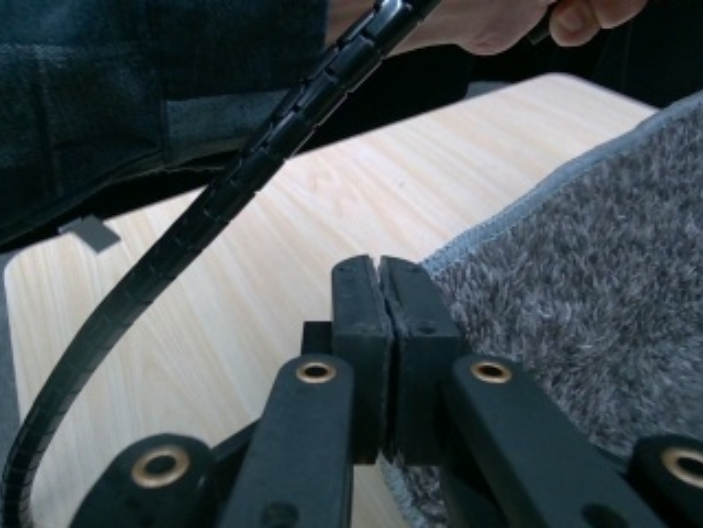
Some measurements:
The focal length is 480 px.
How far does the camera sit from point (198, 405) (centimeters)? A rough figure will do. 26 centimeters
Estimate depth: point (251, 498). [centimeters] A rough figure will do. 5 centimeters
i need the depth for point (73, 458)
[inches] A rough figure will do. 9 inches
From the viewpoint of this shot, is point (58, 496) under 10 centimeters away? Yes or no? no
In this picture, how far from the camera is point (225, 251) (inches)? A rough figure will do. 14 inches
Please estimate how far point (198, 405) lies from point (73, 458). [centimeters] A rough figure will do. 7 centimeters
